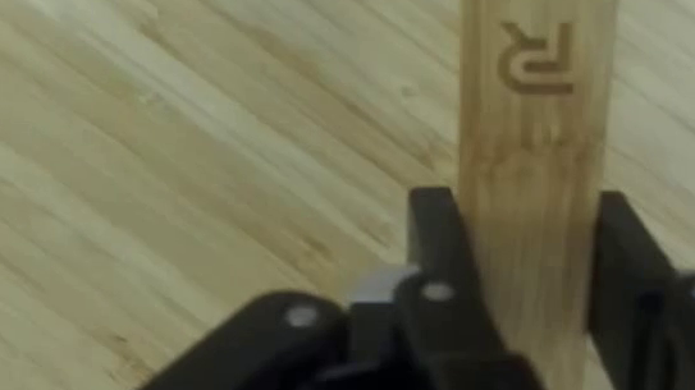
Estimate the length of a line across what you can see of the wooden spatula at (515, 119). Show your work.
True size ≈ 2.3 cm
Edge pixels: (459, 115), (604, 126)
Size in pixels = √((604 − 459)² + (126 − 115)²) = 145 px
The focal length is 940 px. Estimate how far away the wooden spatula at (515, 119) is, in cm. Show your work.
Distance from the camera = focal length × true size ÷ size in pixels = 940 × 2.3 ÷ 145 = 14.9 cm
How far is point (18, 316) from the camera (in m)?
0.221
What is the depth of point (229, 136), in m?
0.215
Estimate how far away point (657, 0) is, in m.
0.207
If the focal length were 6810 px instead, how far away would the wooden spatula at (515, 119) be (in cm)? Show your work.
Distance from the camera = focal length × true size ÷ size in pixels = 6810 × 2.3 ÷ 145 = 108.0 cm
